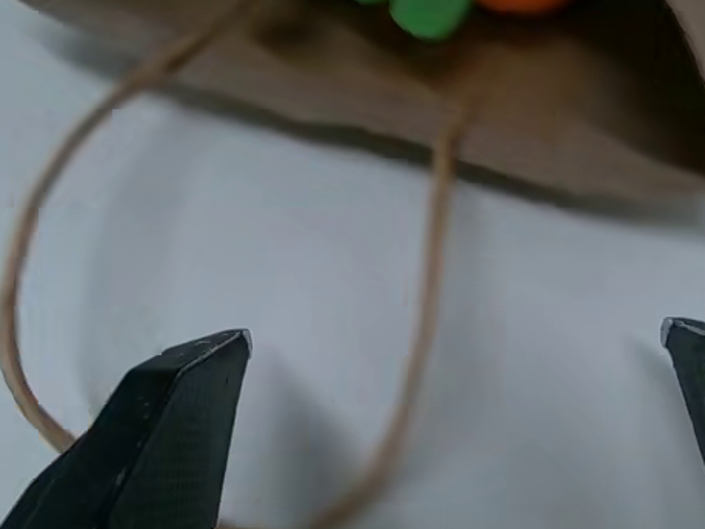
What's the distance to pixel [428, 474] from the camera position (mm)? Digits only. 109
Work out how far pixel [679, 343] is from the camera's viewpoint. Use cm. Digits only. 9.3
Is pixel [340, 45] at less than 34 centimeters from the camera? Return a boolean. true
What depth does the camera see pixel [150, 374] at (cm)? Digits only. 7.7
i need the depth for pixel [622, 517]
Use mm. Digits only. 99
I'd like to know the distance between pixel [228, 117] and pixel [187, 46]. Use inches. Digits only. 0.8
